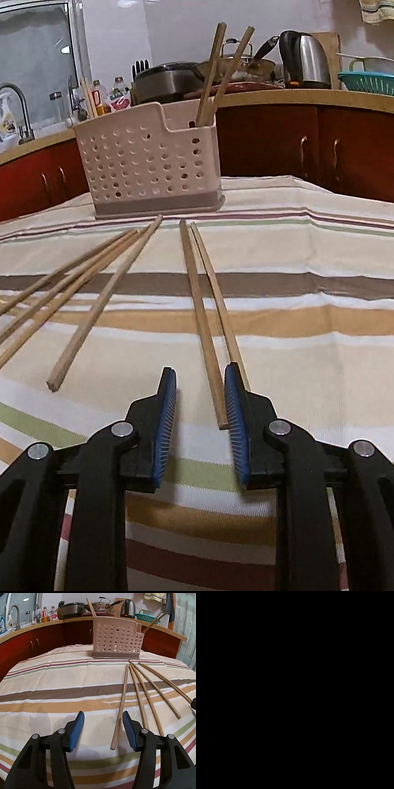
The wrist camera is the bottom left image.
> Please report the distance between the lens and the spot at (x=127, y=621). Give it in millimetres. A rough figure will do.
I'd estimate 218 millimeters.
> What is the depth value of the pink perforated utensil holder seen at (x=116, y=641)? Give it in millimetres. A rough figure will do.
Maybe 268 millimeters.
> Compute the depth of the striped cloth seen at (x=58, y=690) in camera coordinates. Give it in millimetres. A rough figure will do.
183 millimeters, roughly.
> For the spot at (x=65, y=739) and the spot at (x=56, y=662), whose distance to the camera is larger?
I think the spot at (x=56, y=662).
